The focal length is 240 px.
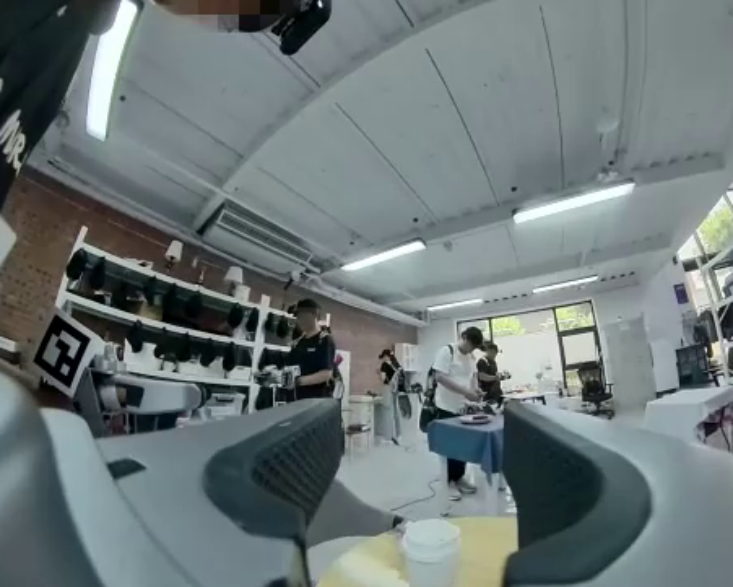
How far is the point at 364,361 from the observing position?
499.6cm

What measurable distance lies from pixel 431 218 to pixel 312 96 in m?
1.85

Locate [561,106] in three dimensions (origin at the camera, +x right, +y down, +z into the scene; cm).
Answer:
(137.7, -140.9, 117.6)

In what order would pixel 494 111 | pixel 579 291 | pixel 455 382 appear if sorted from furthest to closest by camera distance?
pixel 579 291
pixel 455 382
pixel 494 111

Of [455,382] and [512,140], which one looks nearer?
[512,140]

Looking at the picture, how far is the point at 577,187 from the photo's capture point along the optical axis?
1.82m

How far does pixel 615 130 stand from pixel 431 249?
8.660 ft

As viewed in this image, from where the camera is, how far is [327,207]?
9.093 ft

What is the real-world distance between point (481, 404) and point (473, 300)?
3153mm

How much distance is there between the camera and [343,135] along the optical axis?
184.0 cm

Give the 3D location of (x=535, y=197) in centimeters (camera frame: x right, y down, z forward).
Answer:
(177.2, -103.7, 212.5)

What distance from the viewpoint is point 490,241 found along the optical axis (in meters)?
3.09

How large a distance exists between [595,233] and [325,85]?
147.04 inches

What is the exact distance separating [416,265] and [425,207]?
4.933 feet

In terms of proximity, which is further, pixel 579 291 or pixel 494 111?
pixel 579 291

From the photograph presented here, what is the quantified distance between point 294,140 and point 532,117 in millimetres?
1946

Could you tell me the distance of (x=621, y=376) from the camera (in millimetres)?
3141

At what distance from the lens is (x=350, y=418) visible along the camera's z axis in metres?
3.79

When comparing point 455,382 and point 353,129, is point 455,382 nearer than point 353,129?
No

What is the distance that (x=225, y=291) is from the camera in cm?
311.9

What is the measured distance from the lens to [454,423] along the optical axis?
1632 mm

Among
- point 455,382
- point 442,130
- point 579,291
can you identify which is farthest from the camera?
point 579,291

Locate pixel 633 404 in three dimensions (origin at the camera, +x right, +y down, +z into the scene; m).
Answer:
(4.954, 2.289, 2.841)
